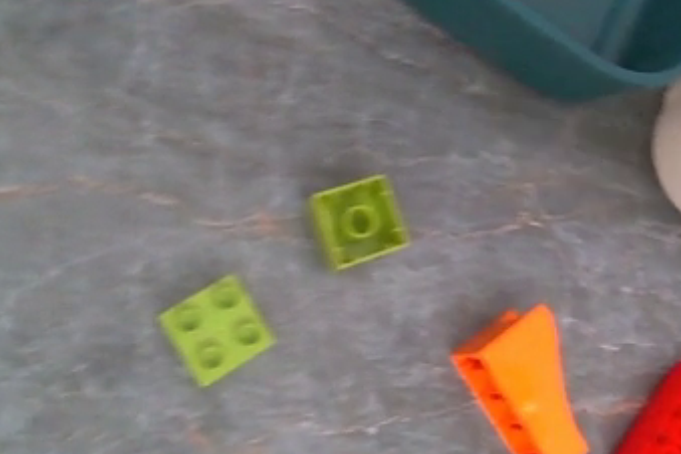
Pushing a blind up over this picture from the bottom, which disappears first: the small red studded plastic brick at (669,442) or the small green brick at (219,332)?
The small red studded plastic brick.
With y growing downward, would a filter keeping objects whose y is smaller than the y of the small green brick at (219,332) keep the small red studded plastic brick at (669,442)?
No.
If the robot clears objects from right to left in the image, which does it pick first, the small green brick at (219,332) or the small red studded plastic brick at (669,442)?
The small red studded plastic brick.
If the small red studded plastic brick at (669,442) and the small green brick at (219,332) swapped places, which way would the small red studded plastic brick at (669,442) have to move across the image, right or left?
Left.
